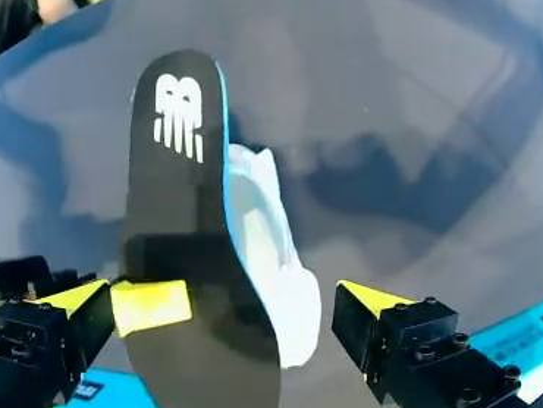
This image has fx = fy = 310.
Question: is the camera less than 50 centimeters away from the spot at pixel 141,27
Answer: Yes.

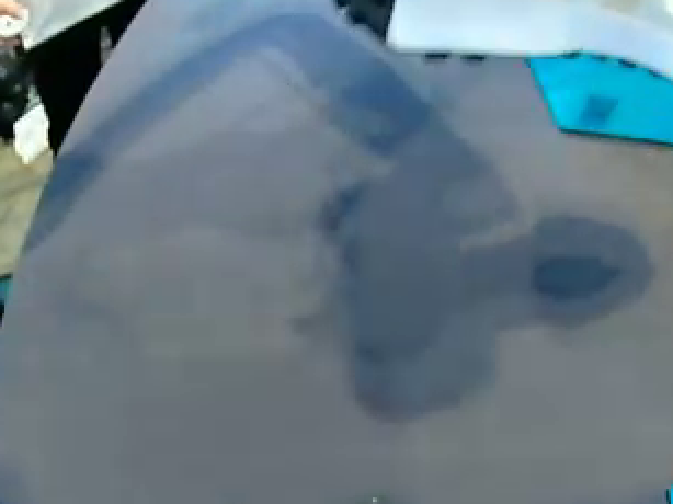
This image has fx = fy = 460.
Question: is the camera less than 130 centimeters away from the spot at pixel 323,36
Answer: Yes.

